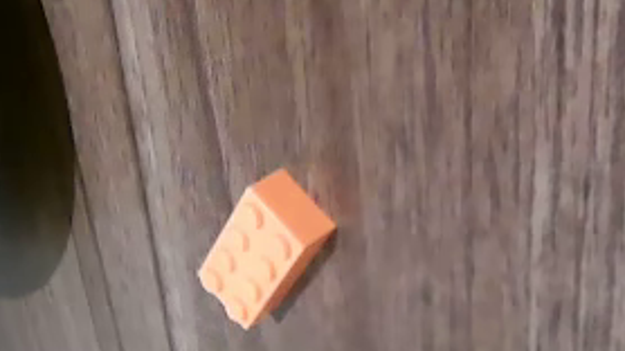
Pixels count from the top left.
The orange lego block at (277, 228) measures 0.7 inches across.
The estimated depth of the orange lego block at (277, 228) from the camera is 6.2 inches.
